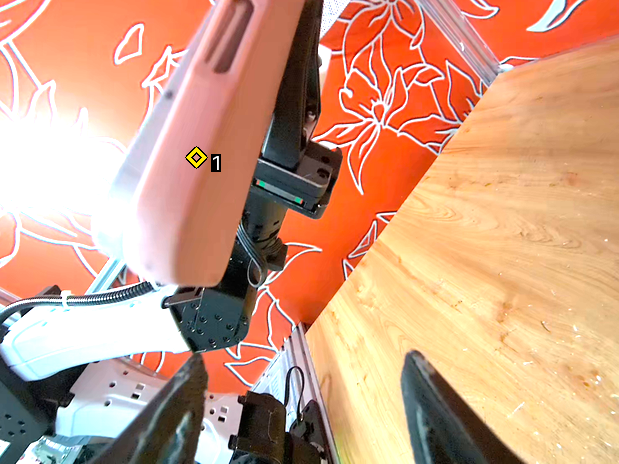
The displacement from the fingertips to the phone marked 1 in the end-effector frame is 2 cm to the left, 7 cm up and 1 cm back.
